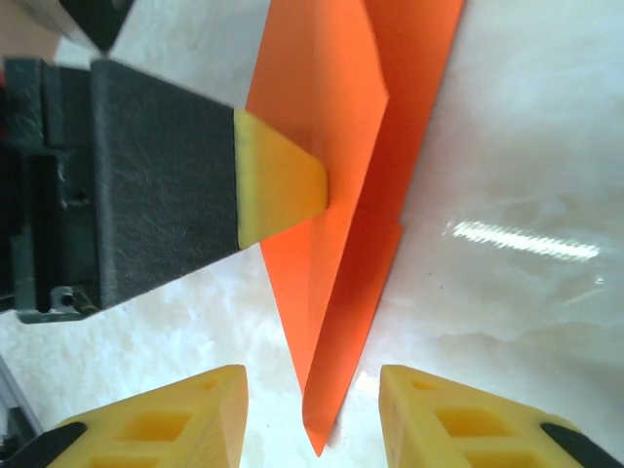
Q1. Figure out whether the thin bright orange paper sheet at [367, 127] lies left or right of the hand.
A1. Right.

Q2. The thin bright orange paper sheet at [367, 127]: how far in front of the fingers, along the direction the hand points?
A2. About 0.036 meters.

